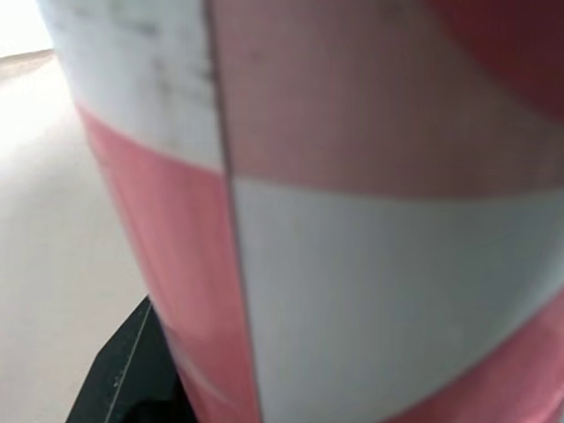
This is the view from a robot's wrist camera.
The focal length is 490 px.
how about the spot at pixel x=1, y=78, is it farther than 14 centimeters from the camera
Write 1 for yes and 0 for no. 1
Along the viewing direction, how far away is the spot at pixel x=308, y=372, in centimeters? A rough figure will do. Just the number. 6
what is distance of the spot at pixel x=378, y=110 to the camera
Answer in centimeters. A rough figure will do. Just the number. 4
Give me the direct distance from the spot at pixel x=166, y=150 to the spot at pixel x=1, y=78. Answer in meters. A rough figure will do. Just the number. 0.21
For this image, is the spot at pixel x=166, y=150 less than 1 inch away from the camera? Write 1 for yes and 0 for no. 0
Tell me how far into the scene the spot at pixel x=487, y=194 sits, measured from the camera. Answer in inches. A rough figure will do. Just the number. 2
